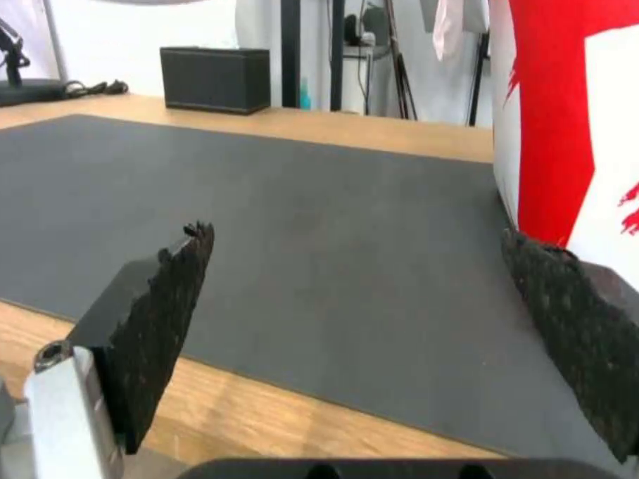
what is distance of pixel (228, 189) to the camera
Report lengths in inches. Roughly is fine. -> 17 inches.
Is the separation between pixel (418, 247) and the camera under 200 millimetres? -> No.
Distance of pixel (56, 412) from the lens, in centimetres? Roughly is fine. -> 7 centimetres.
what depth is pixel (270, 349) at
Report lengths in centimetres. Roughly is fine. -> 23 centimetres.
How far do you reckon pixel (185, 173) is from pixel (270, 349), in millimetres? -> 304 millimetres.
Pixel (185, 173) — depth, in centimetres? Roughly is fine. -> 46 centimetres.
